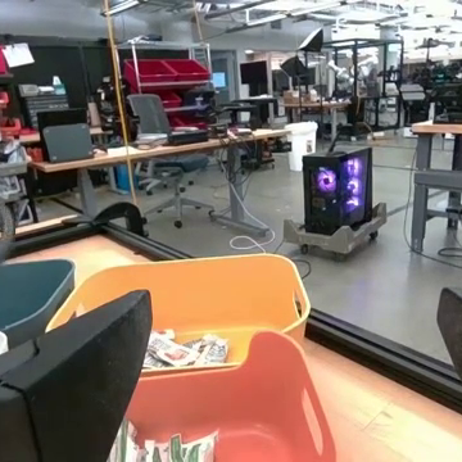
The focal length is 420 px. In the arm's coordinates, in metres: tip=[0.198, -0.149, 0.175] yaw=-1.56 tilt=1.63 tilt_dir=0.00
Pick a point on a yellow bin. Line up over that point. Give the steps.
Yellow bin: at (230, 297)
Spot straight below the gripper: below the image
Gap right in the image ≈ -0.044 m
Gap up in the image ≈ 0.304 m
Image right, in the arm's axes = (cos(yaw), sin(yaw)) = (cos(-1.56), sin(-1.56)) = (0.011, -1.000)
Image up, in the arm's axes = (-sin(yaw), cos(yaw)) = (1.000, 0.011)
Move = gap right × image right + gap up × image up = -0.044 × (0.011, -1.000) + 0.304 × (1.000, 0.011) = (0.304, 0.047) m
New position = tip + move = (0.198, -0.149) + (0.304, 0.047) = (0.502, -0.102) m
Distance to move = √(0.304² + 0.047²) = 0.308 m
Lined up before moving (within 0.02 m)? 0.308 ≥ 0.02, so no
